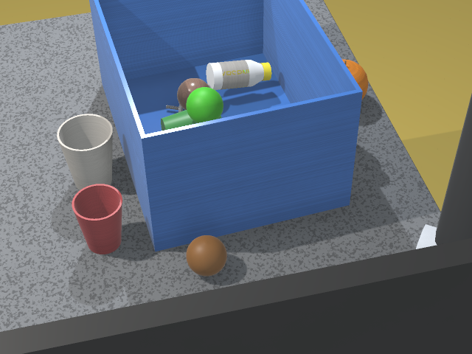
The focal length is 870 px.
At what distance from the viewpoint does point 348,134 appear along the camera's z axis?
1.201 meters

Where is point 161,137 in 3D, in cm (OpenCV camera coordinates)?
(-9.5, -5.0, 110.1)

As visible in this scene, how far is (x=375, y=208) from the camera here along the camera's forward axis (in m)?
1.302

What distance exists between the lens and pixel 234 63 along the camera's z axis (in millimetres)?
1432

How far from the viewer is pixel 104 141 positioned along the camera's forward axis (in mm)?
1326

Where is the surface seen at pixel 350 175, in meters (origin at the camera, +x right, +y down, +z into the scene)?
(0.166, -0.003, 1.261)

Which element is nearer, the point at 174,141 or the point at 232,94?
the point at 174,141

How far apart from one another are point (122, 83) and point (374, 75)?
71.32 inches

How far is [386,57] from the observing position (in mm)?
2930

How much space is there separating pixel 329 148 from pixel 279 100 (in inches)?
11.36

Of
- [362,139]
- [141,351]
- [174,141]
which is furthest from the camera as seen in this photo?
[362,139]

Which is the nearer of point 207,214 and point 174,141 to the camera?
point 174,141

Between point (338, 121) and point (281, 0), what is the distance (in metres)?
0.307

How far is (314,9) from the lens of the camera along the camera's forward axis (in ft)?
5.488

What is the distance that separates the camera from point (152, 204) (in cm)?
118.0

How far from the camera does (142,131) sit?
1.101 meters

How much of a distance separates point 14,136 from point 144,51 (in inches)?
10.29
